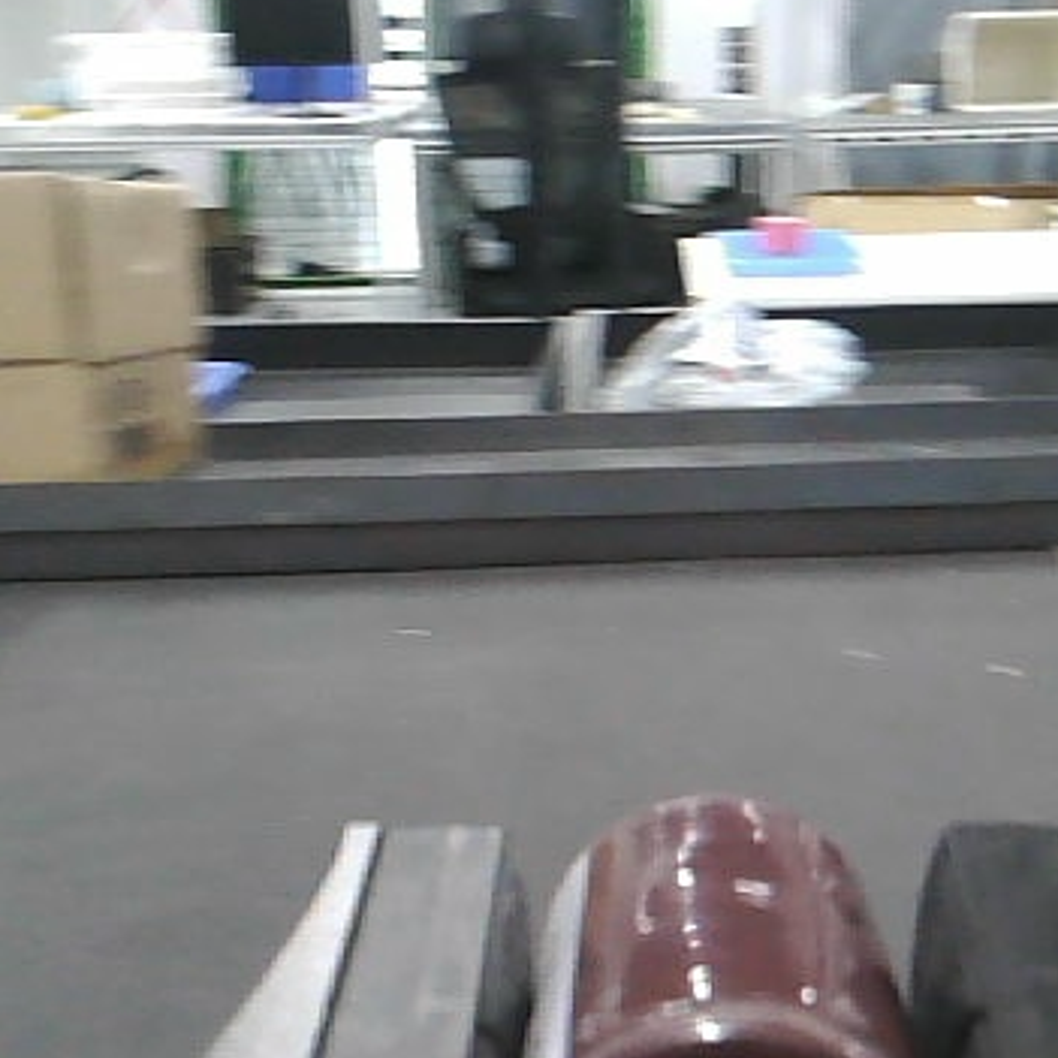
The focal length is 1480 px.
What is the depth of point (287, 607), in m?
1.036
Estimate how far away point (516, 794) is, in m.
0.804
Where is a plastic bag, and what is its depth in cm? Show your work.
Pixel: (715, 354)
Opposite edges: (627, 357), (856, 351)
Size in the image = √((856 − 627)² + (357 − 351)²) = 229 px
Actual size ≈ 28.0 cm
Depth = focal length × actual size / size in the image = 1480 × 28.0 / 229 = 181.0 cm
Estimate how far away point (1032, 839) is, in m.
0.111
